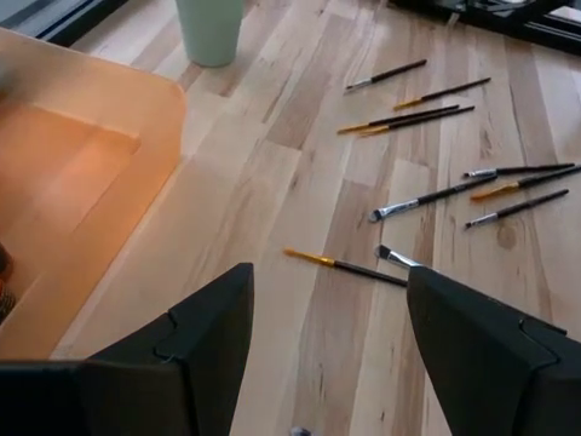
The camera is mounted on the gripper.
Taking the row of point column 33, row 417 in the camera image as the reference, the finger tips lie above it.
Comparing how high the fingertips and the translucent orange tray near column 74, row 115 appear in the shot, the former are lower.
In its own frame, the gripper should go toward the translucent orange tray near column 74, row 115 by 21.2 centimeters to the left and 2.5 centimeters up.
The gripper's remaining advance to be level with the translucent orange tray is 26.6 centimeters.
